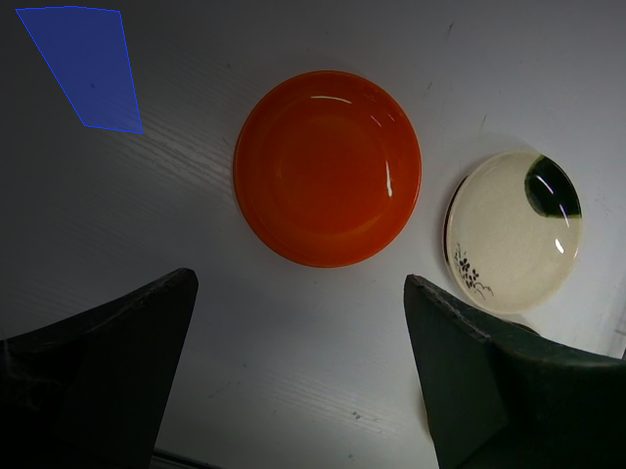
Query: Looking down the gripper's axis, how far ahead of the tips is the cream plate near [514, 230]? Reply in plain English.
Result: The fingertips would come level with the cream plate near [514, 230] after a forward move of 6 in.
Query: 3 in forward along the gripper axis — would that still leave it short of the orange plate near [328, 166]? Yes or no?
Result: Yes
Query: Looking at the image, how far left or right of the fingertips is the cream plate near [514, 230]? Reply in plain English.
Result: The lateral shift required before the jaws line up with the cream plate near [514, 230] is 8 in to the right.
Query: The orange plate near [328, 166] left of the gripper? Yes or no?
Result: No
